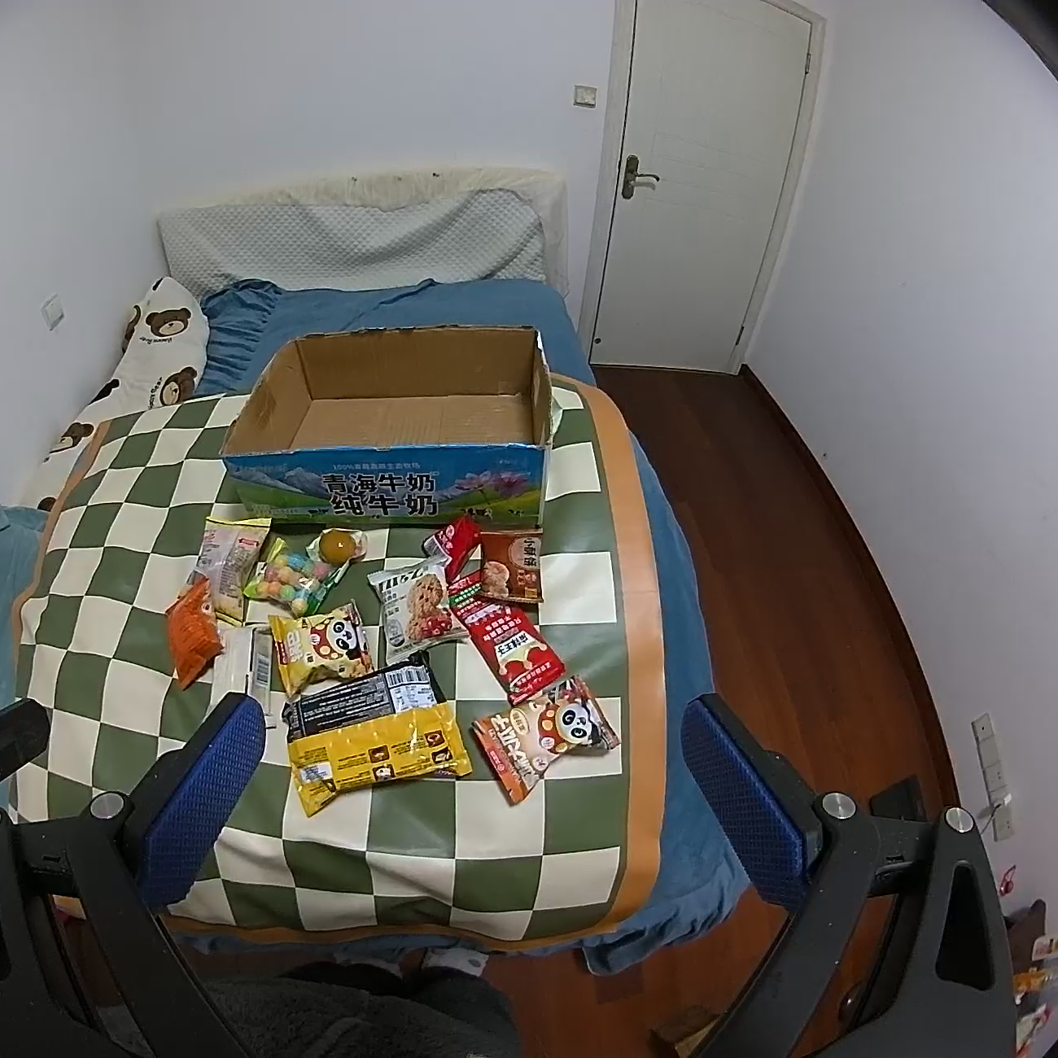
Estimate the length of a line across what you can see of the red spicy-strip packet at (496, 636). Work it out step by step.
Real span ≈ 4.7 cm
Edges: (477, 649), (527, 617)
Apparent span = √((527 - 477)² + (649 - 617)²) = 59 px
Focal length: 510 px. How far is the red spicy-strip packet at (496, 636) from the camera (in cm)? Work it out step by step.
Depth = focal length · real span / apparent span = 510 · 4.7 / 59 = 40.6 cm
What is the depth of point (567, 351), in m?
1.353
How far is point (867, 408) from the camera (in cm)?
135.0
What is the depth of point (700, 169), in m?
1.364
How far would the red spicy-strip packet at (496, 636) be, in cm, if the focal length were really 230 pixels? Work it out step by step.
Depth = focal length · real span / apparent span = 230 · 4.7 / 59 = 18.3 cm
